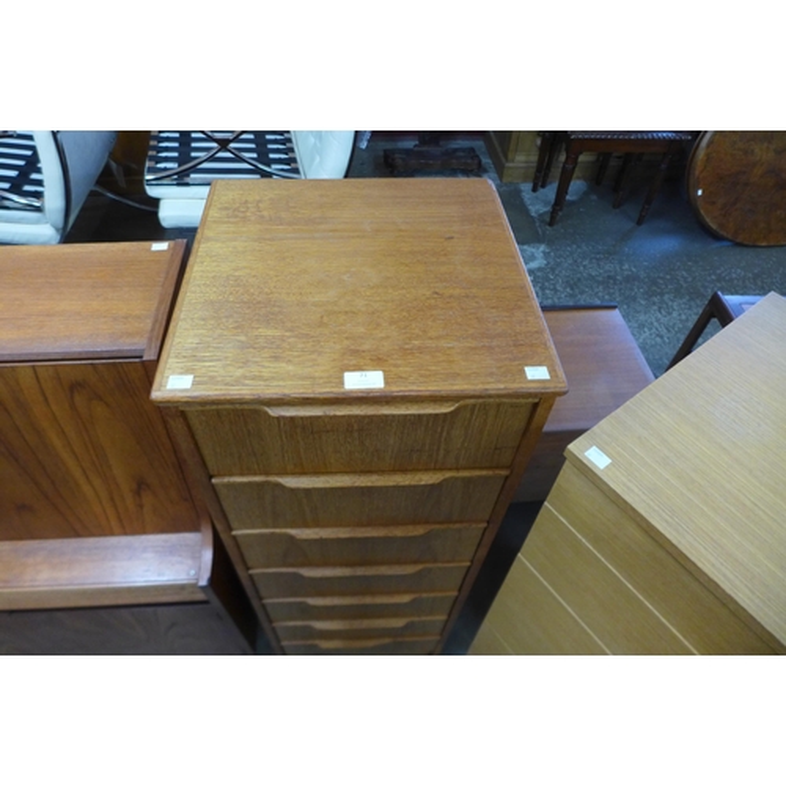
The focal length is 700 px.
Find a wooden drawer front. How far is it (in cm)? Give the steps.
Location: (359, 436)
Endpoints: (198, 442), (522, 433)
Apparent size = √((522 - 198)² + (442 - 433)²) = 324 px
Real size ≈ 46.5 cm
Distance = focal length · real size / apparent size = 700 · 46.5 / 324 = 100.5 cm
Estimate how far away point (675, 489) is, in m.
0.995
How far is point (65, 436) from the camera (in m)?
1.167
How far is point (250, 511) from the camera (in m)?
1.156
